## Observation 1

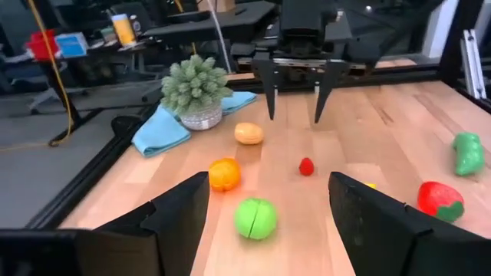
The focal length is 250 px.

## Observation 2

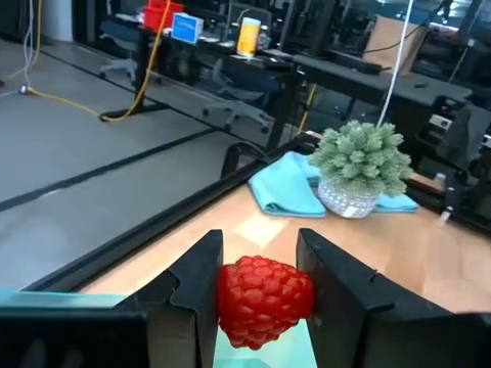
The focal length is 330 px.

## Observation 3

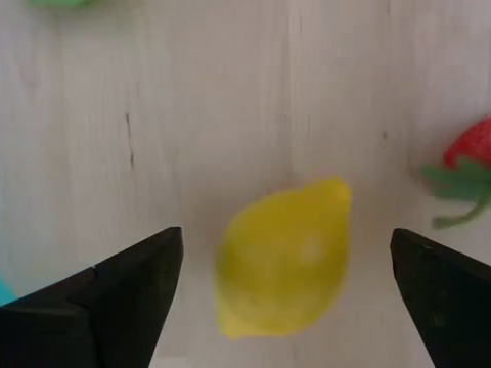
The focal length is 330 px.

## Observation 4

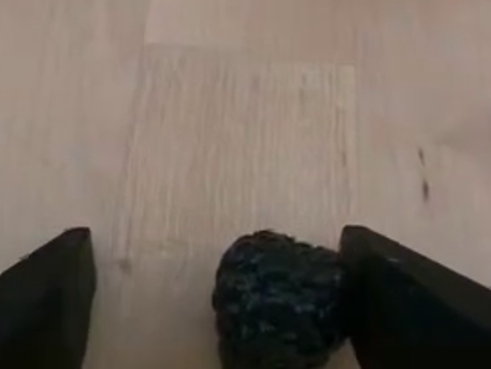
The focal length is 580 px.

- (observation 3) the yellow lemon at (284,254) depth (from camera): 0.10 metres
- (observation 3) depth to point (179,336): 0.13 metres
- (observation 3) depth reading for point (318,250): 0.10 metres
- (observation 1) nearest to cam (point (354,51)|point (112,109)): point (354,51)
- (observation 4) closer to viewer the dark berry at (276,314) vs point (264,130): the dark berry at (276,314)
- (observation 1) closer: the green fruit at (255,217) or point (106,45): the green fruit at (255,217)
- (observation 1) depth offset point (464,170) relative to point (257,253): 0.05 metres
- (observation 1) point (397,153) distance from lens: 0.40 metres
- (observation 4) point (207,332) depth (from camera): 0.09 metres
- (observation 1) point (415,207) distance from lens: 0.31 metres
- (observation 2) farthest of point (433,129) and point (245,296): point (433,129)
